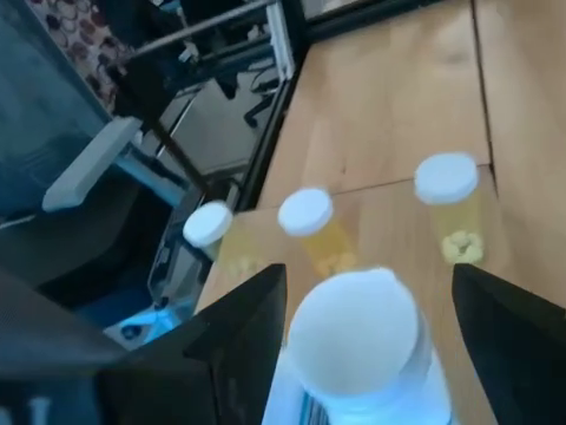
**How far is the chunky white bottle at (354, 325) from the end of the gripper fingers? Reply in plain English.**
Measured at the fingertips, my distance to the chunky white bottle at (354, 325) is 1.6 cm.

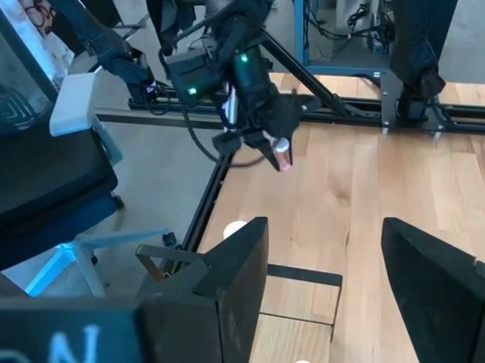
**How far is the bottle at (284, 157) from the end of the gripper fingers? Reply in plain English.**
Measured at the fingertips, my distance to the bottle at (284, 157) is 44.6 cm.

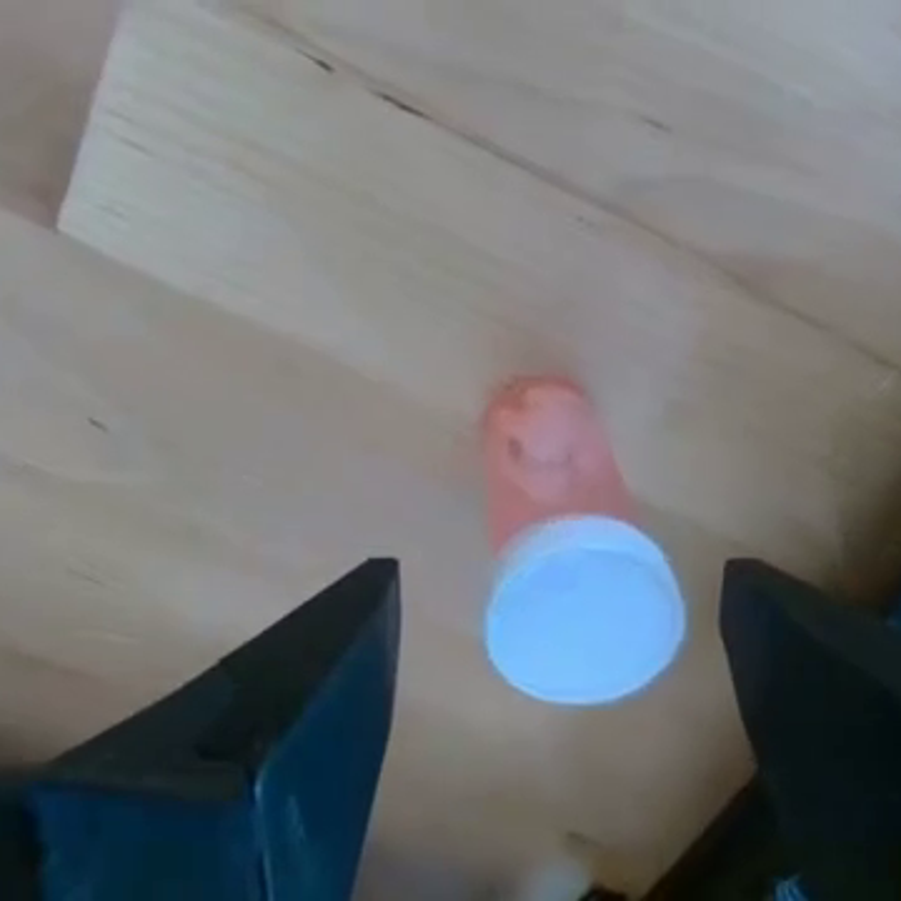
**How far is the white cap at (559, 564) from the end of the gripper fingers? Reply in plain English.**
Measured at the fingertips, my distance to the white cap at (559, 564) is 1.6 cm.

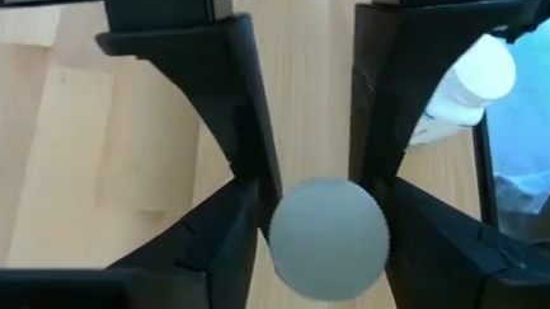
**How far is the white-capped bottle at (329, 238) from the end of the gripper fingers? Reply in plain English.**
Measured at the fingertips, my distance to the white-capped bottle at (329, 238) is 1.3 cm.

